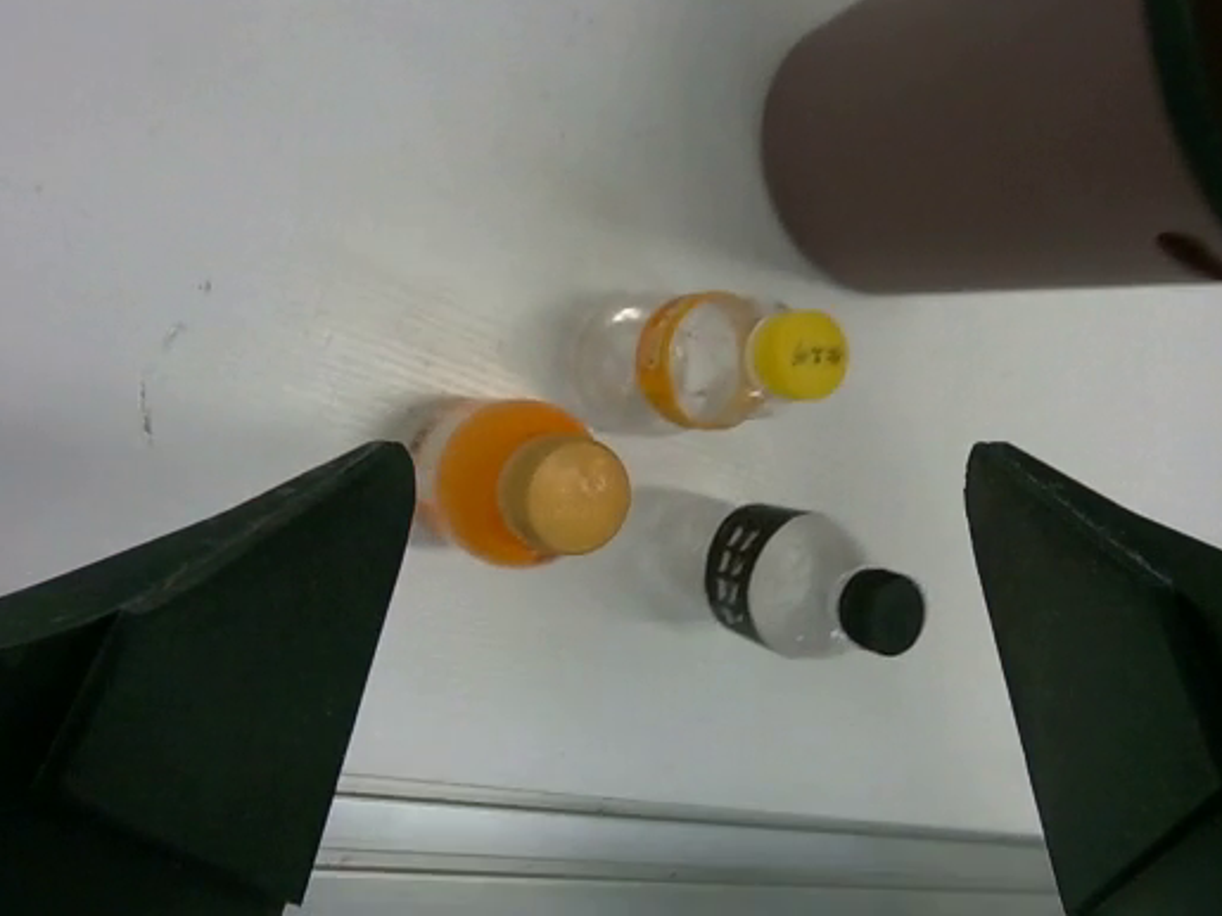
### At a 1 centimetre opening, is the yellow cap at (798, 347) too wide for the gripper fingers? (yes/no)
Yes.

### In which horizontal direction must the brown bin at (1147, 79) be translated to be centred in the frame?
Left.

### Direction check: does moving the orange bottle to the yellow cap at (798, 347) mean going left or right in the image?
Right.

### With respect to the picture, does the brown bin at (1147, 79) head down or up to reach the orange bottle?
Down.

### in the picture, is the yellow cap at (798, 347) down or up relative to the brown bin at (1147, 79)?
Down.

